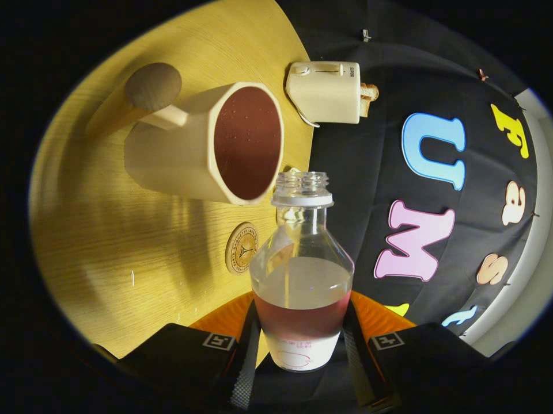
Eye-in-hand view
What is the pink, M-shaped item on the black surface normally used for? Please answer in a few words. Decoration or spelling out words
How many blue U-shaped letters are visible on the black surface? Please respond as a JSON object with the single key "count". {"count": 1}
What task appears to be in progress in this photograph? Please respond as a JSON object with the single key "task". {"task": "holding a clear bottle with the gripper near a wooden-handled container"}
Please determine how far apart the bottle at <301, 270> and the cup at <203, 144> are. 7.6 cm
